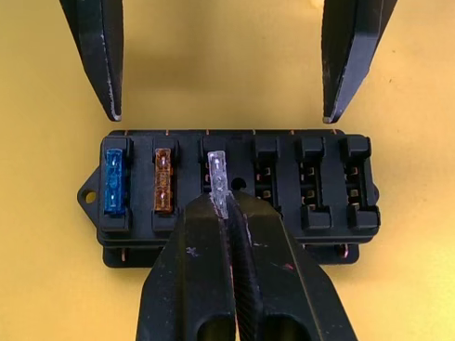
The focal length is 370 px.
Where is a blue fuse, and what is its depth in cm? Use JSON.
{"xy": [115, 159], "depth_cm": 11.8}
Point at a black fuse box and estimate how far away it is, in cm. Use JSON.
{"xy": [311, 173], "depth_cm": 12.5}
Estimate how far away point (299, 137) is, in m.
0.125
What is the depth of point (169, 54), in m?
0.158
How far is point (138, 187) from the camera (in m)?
0.120
